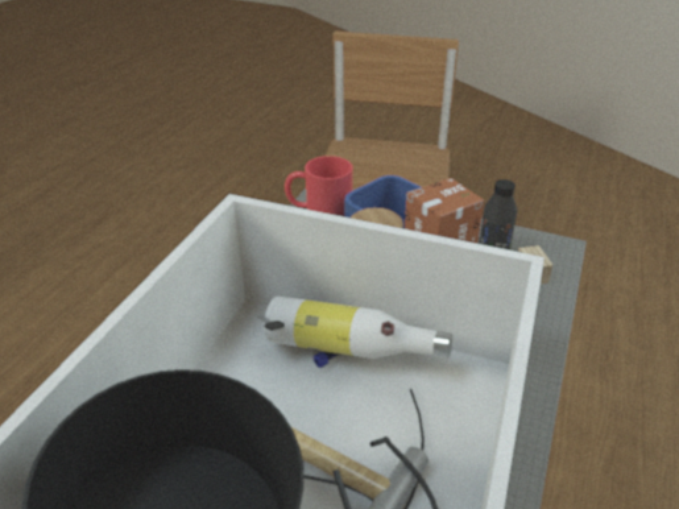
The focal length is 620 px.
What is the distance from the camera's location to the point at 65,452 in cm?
51.6

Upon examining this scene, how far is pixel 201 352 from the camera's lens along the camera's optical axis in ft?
2.637

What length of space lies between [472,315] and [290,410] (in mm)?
250

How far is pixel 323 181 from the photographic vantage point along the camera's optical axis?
3.243 ft

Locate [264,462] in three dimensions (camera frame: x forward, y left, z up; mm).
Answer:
(589, 69, -194)

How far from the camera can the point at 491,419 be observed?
0.726 m

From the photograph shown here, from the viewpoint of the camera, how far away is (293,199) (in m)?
1.058

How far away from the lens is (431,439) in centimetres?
70.5

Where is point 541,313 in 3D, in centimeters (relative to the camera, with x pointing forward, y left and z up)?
(87.7, -29.0, -8.4)

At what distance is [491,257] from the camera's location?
712mm

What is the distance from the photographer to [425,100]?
2.167 meters
